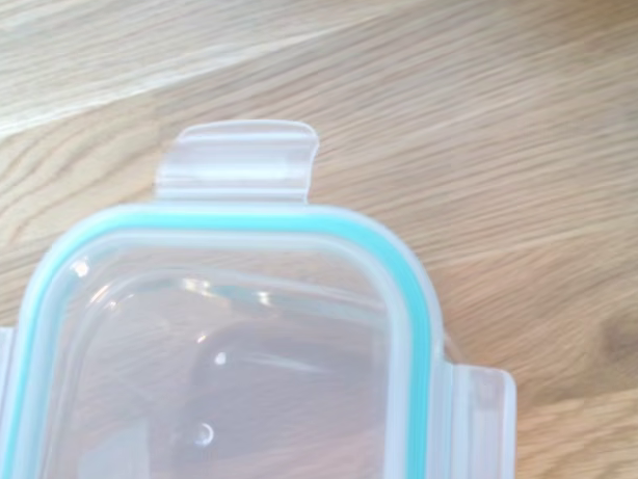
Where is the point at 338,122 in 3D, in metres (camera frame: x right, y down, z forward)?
(0.007, -0.045, 0.239)

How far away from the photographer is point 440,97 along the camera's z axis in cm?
23.0

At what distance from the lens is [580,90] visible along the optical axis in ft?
0.714

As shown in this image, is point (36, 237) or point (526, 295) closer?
point (526, 295)

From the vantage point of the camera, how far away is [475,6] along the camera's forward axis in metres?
0.232

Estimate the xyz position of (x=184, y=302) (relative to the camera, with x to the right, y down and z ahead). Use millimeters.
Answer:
(-51, 24, 239)

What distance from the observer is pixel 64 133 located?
0.893 ft

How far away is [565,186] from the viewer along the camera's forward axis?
21.3 cm

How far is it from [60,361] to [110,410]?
29mm

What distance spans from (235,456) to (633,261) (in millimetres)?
152

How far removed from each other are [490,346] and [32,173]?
0.667ft

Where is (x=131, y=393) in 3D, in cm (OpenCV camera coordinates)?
(-7.1, 5.8, 23.9)

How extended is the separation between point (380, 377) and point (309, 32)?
137 mm

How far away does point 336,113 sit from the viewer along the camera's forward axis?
24.0 cm

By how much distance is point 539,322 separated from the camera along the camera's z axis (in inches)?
8.21

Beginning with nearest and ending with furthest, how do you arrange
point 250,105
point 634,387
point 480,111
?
point 634,387
point 480,111
point 250,105

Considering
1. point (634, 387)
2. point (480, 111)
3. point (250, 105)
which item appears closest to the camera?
point (634, 387)

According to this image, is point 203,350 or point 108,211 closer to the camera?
point 203,350

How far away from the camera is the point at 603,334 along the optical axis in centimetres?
20.3

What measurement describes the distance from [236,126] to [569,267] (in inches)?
5.35

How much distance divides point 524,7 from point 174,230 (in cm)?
15.4

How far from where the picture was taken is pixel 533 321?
0.686ft

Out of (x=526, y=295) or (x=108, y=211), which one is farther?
(x=108, y=211)
